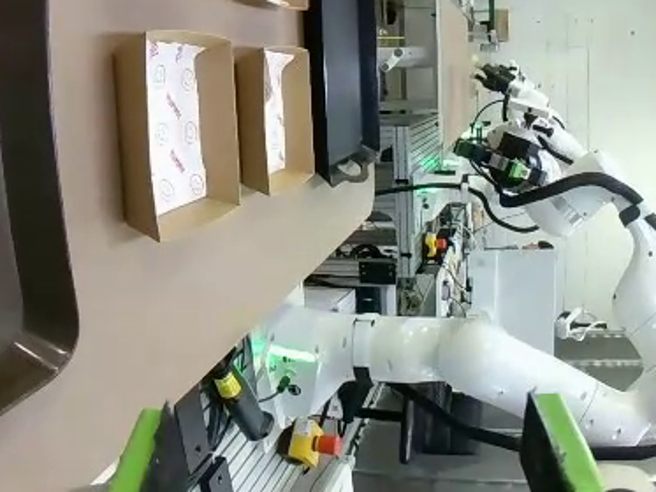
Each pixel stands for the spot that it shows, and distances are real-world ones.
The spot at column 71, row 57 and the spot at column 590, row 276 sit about 176.4 in from each other.
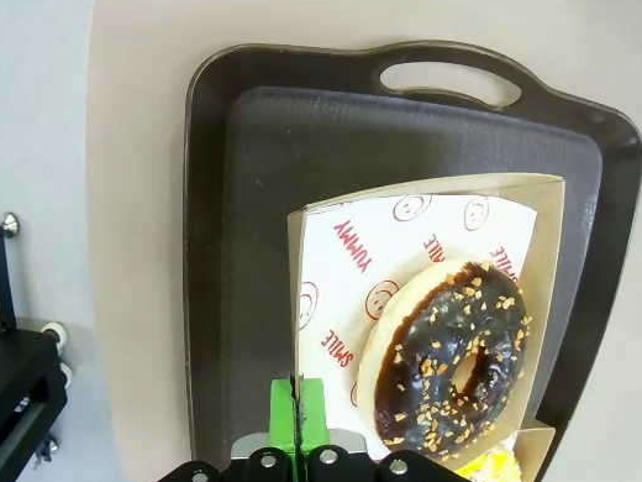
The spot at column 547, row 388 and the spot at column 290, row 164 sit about 10.2 in from each other.
